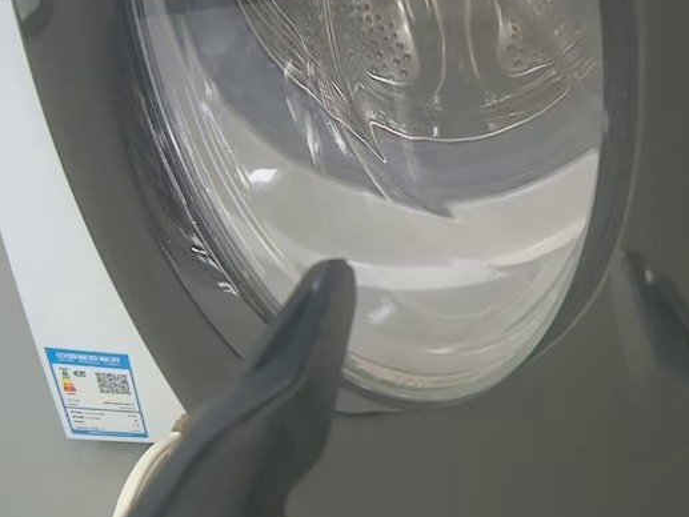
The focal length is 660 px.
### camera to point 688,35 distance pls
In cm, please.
approx. 10.8 centimeters

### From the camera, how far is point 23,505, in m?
approx. 0.626 meters

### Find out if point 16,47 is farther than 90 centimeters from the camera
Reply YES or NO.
NO

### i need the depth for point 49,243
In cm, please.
approx. 51.7 centimeters

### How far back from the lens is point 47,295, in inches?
approx. 21.6 inches

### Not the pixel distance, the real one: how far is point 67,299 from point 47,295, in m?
approx. 0.015 meters

